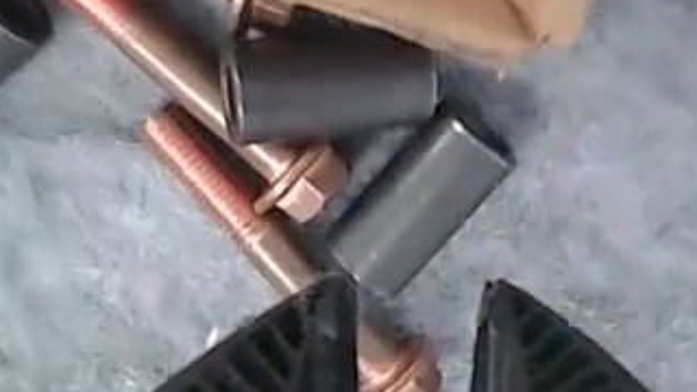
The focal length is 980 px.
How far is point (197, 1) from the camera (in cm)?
17.8
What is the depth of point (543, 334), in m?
0.117
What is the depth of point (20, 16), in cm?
17.2
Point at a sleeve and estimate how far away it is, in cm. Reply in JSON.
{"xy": [419, 201], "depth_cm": 17.2}
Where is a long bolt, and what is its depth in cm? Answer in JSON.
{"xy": [127, 22], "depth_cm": 17.2}
